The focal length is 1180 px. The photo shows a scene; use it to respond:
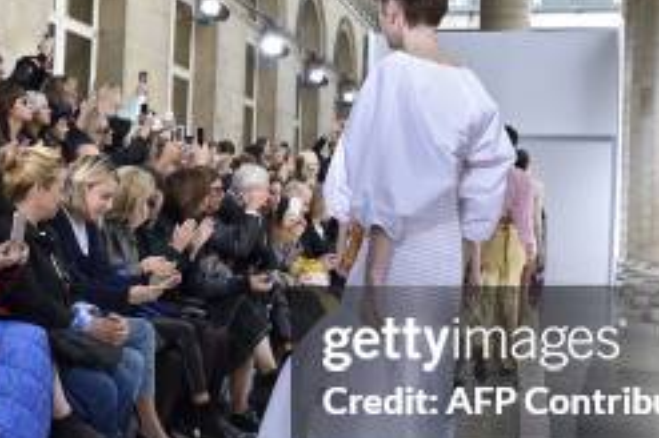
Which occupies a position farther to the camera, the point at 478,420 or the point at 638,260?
the point at 638,260

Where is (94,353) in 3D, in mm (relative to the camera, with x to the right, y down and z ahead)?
(-1012, 585, 5023)

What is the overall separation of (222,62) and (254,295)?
488 inches

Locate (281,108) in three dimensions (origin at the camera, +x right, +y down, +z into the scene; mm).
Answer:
(-971, -2212, 23602)

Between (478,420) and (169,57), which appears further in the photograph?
(169,57)

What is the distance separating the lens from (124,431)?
18.4 feet

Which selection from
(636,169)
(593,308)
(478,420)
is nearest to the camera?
(478,420)

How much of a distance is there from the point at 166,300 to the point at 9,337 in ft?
7.86

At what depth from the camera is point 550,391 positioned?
29.8ft

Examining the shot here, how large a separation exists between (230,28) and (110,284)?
14.3m

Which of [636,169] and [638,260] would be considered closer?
[638,260]

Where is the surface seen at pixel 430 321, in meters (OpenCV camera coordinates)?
(0.31, 0.33, 3.86)

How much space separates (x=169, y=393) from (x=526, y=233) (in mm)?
3622

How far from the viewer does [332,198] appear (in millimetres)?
3944

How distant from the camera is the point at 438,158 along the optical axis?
3.88m

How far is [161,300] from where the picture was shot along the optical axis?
22.4ft

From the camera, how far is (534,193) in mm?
9680

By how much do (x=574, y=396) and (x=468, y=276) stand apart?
15.1ft

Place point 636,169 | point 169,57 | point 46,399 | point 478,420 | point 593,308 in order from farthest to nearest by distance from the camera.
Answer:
point 636,169
point 169,57
point 593,308
point 478,420
point 46,399

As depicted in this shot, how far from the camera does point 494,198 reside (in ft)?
13.0

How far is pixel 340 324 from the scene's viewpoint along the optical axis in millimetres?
3965

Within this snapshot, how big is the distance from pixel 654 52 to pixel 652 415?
17710mm

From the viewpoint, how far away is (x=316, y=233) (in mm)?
9900
